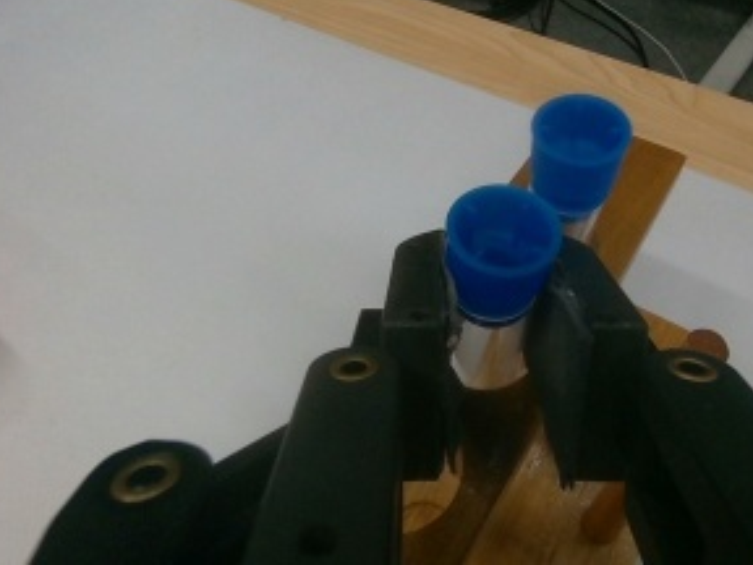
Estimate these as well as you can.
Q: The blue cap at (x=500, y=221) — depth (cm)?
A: Around 8.2 cm
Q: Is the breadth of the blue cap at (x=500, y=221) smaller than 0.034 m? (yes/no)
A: Yes
